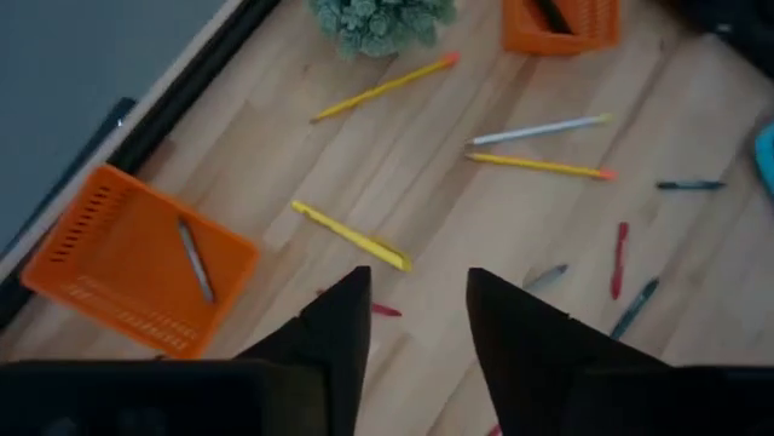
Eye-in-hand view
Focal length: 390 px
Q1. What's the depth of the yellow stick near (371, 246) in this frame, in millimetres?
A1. It's 394 millimeters away.

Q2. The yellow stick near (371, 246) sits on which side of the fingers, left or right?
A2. Easy: left.

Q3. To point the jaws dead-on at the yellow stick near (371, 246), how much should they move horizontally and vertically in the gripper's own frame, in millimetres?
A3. The gripper should go 29 millimeters to the left and 103 millimeters down.

